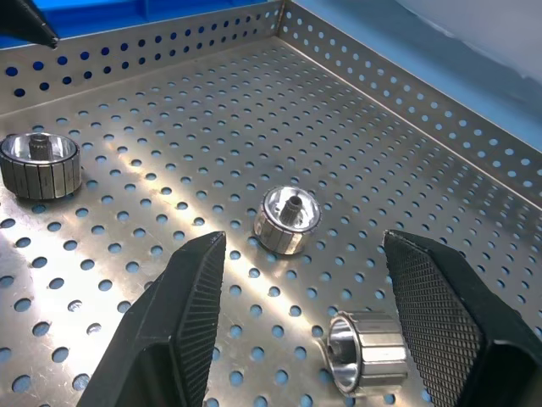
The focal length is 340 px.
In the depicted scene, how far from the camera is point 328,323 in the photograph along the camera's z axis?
0.622ft

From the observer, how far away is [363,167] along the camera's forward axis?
0.994 feet

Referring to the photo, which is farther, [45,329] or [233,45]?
[233,45]

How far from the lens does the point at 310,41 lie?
0.400 m

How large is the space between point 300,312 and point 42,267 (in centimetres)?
13.8

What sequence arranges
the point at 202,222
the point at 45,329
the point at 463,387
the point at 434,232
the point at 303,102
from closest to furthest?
the point at 463,387 → the point at 45,329 → the point at 202,222 → the point at 434,232 → the point at 303,102

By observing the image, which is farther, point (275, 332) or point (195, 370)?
point (275, 332)

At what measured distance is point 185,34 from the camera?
0.310 m

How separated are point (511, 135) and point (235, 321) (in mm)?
317

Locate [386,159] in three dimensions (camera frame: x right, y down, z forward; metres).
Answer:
(0.116, -0.040, 0.321)

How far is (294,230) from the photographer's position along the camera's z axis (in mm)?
193

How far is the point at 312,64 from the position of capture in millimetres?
402

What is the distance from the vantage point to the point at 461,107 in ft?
1.107

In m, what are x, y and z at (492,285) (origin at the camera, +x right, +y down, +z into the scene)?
(0.167, 0.061, 0.245)

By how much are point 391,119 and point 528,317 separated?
226 millimetres

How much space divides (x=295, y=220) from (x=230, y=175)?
0.072m

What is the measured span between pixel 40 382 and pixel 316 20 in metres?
0.405

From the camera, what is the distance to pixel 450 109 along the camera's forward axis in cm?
34.5

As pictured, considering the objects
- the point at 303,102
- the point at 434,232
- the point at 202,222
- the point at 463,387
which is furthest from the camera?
the point at 303,102

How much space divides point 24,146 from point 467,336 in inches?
8.60

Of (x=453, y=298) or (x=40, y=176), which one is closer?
(x=453, y=298)

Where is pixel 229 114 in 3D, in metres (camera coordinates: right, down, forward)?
(-0.031, -0.077, 0.297)

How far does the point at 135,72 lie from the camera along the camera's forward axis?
11.59 inches
